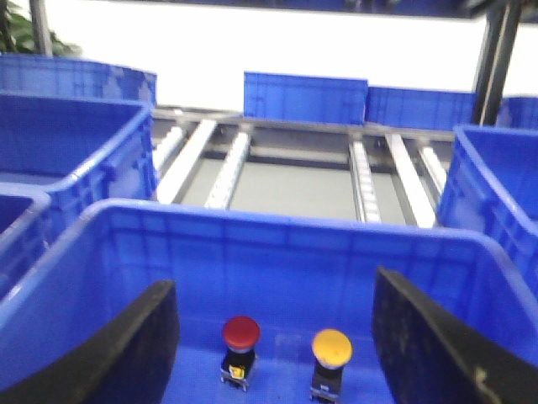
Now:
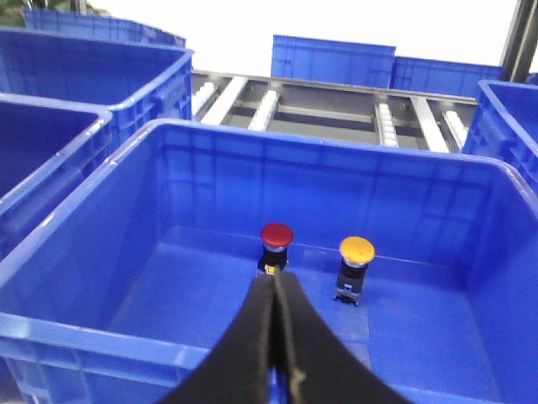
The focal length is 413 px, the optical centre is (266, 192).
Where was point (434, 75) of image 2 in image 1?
[408, 104]
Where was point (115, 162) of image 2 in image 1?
[47, 268]
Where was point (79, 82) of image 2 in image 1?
[30, 140]
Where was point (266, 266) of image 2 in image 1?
[231, 368]
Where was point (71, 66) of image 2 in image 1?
[20, 125]
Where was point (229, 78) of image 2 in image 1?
[198, 122]
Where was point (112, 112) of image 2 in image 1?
[50, 194]
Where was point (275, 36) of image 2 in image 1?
[246, 73]
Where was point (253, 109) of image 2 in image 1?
[224, 153]
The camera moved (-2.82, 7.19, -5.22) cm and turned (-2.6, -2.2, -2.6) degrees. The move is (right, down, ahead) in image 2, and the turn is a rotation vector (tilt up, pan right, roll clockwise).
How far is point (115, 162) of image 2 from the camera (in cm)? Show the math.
Same point in image 1: (47, 268)
Lens distortion: small
With the camera's turn undone = (47, 268) rotated by (2.6, 2.2, 2.6) degrees = (66, 238)
Shift in y = 238 - 162 = 76 px
Pixels from centre = 238 - 192 = 46 px
Depth = (focal length × move down - pixels from centre × move ahead) / shift = (413 × 7.19 - 46 × (-5.22)) / 76 = (2969.47 - (-240.12)) / 76 = 3209.59 / 76 = 42.2 cm
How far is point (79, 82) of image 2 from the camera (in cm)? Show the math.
Same point in image 1: (30, 140)
Lens distortion: small
With the camera's turn undone = (30, 140) rotated by (2.6, 2.2, 2.6) degrees = (52, 112)
Shift in y = 112 - 82 = 30 px
Pixels from centre = 112 - 192 = -80 px
Depth = (focal length × move down - pixels from centre × move ahead) / shift = (413 × 7.19 - (-80) × (-5.22)) / 30 = (2969.47 - 417.6) / 30 = 2551.87 / 30 = 85.1 cm
